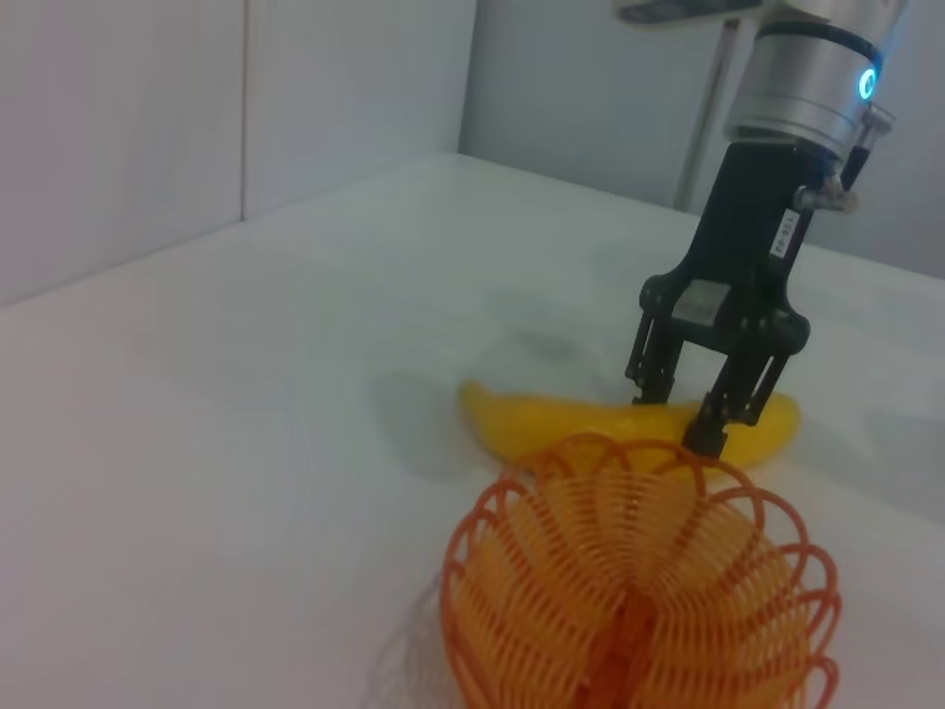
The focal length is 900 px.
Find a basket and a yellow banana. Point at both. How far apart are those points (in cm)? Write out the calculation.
Basket: pixel (612, 587), depth: about 34.7 cm
Yellow banana: pixel (517, 427), depth: about 43.8 cm
Offset across the image: about 6.2 cm
Depth offset = 43.8 - 34.7 = 9.1 cm
Distance = sqrt(offset across the image^2 + depth offset^2) = sqrt(6.2^2 + 9.1^2) = 11.0 cm
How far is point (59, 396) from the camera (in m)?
0.436
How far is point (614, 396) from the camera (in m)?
0.514
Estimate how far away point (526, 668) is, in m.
0.306
